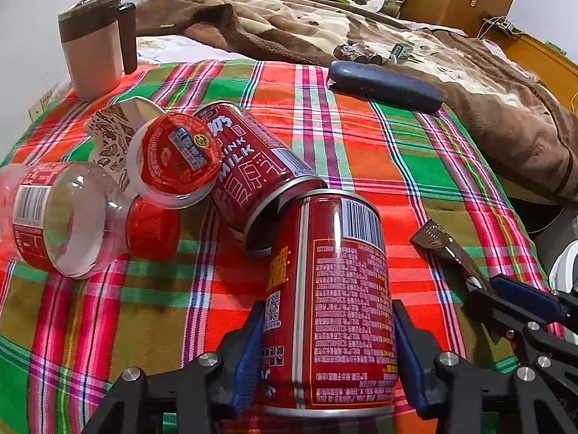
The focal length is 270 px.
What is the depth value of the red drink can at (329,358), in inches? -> 2.9
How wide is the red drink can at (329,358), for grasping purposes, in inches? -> 1.8
